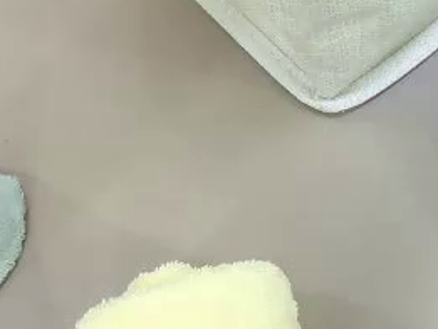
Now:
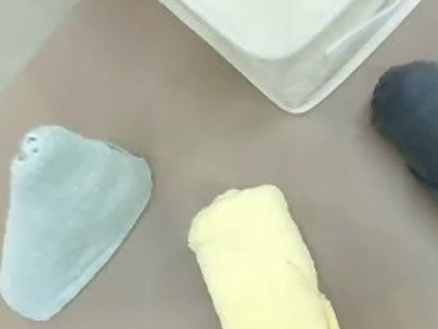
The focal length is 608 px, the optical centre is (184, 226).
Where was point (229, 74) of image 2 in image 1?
[199, 27]
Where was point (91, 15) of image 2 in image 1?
out of view
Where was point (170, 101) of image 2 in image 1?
[81, 72]
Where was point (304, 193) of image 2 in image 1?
[333, 281]
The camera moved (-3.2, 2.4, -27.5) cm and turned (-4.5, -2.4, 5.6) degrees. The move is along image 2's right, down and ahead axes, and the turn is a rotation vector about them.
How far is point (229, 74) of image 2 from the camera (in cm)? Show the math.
Match in image 1: (199, 27)
Lens distortion: too large to triangulate
Estimated depth ≈ 53.0 cm
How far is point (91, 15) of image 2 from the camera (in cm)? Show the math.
Match in image 1: out of view, so can't triangulate
Estimated depth ≈ 57.1 cm
